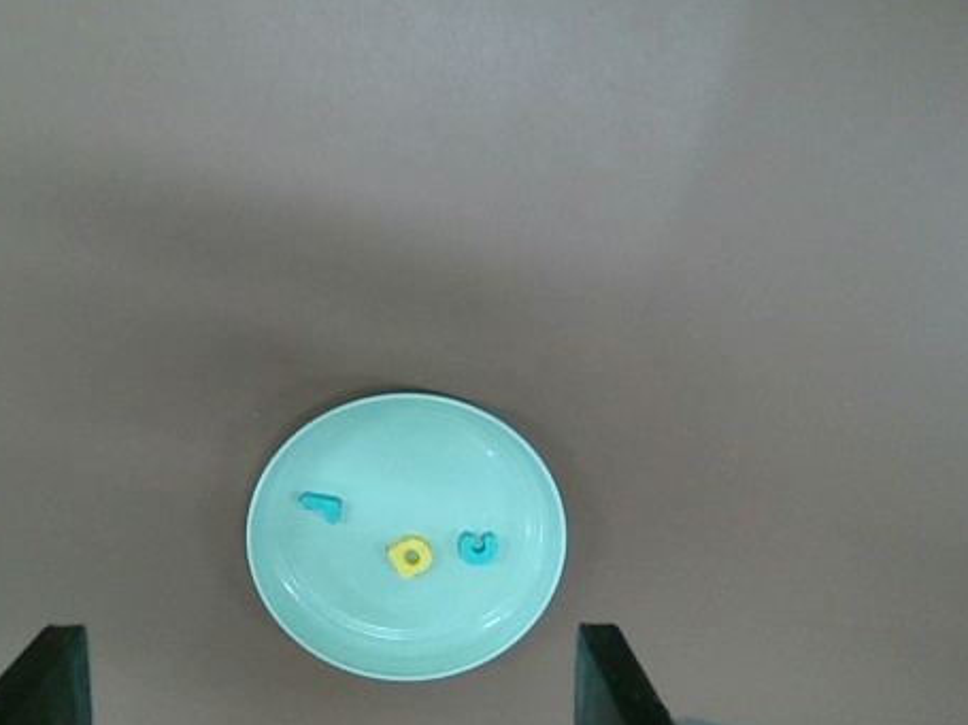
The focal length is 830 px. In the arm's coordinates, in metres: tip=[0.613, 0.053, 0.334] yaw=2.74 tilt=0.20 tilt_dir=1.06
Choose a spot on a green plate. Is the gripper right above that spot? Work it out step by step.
Green plate: at (403, 449)
Where the gripper would land: (381, 272)
Offset right in the image ≈ 0.011 m
Offset up in the image ≈ -0.111 m
Image right, in the arm's axes = (cos(yaw), sin(yaw)) = (cos(2.74), sin(2.74)) = (-0.920, 0.391)
Image up, in the arm's axes = (-sin(yaw), cos(yaw)) = (-0.391, -0.920)
Move = offset right × image right + offset up × image up = 0.011 × (-0.920, 0.391) + (-0.111) × (-0.391, -0.920) = (0.033, 0.106) m
New position = tip + move = (0.613, 0.053) + (0.033, 0.106) = (0.646, 0.159) m
Distance to move = √(0.033² + 0.106²) = 0.111 m
Lined up (within 0.02 m)? 0.111 ≥ 0.02, so no
